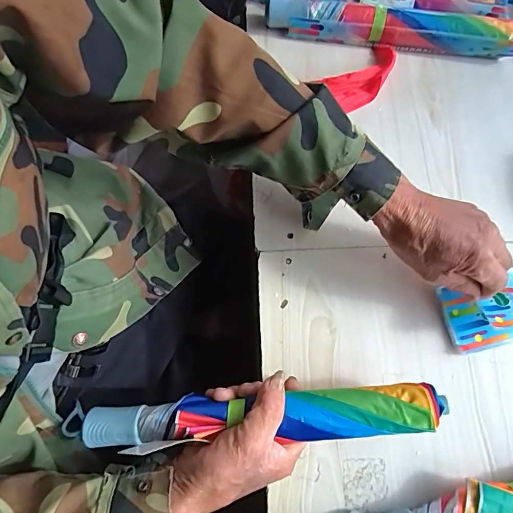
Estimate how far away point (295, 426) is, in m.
0.359
